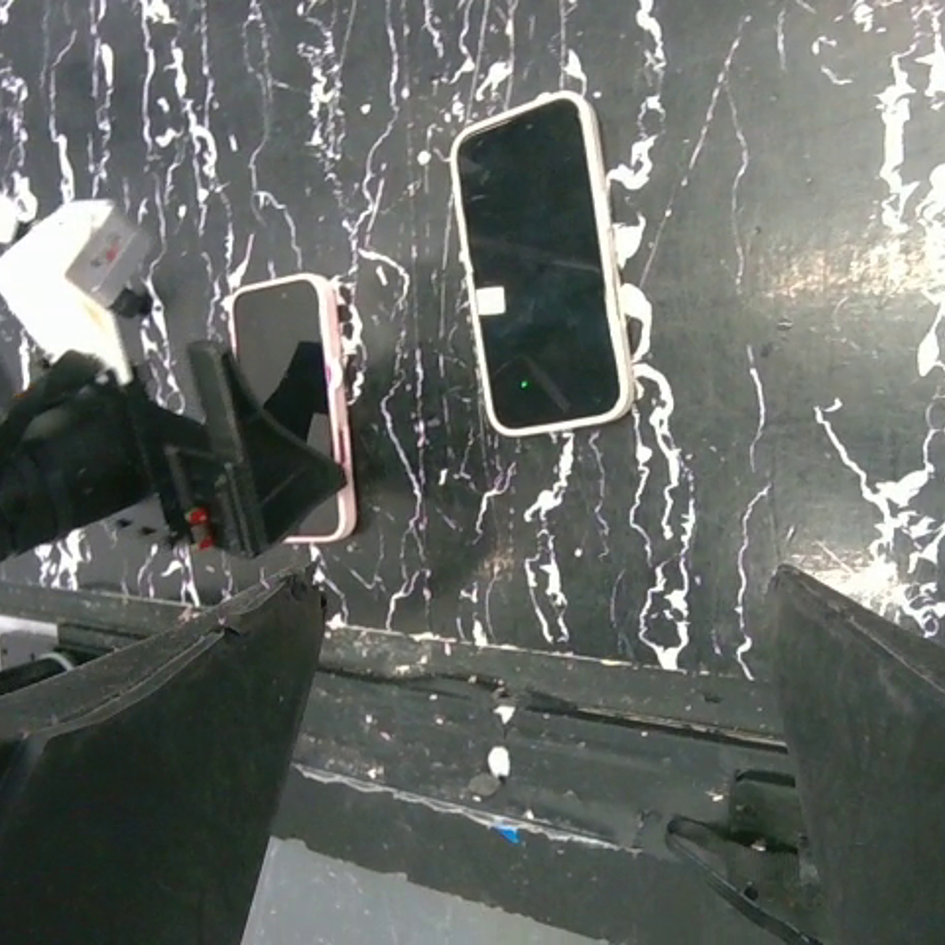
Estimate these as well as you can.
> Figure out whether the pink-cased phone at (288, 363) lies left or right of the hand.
left
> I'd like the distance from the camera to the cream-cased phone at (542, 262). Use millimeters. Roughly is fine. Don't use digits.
three hundred sixty-two millimetres
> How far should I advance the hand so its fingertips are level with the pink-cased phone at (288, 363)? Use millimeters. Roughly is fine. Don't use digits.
two hundred sixty-four millimetres
